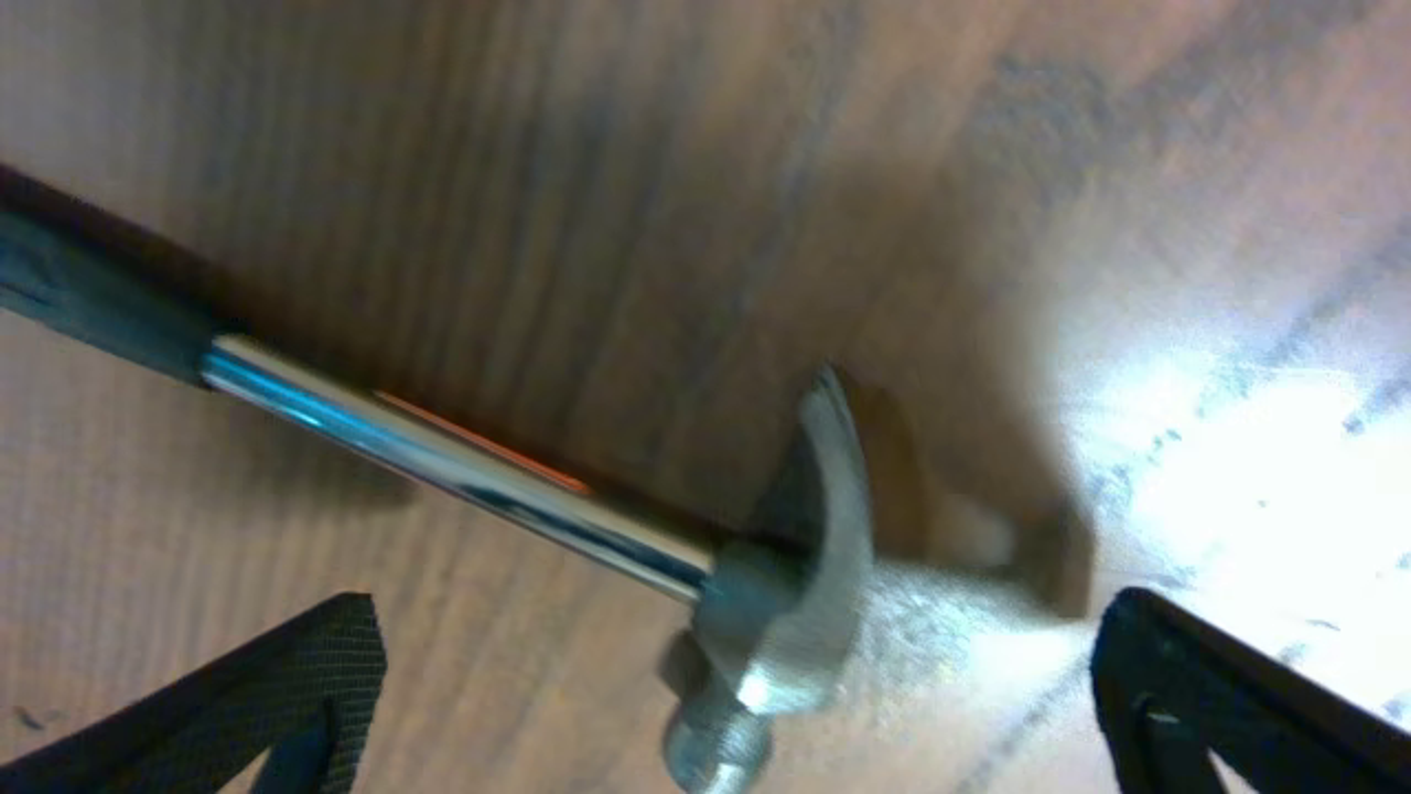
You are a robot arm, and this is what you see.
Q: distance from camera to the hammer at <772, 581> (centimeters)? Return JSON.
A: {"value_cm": 9.7}
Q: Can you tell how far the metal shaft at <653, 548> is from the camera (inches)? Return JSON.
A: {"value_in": 4.1}
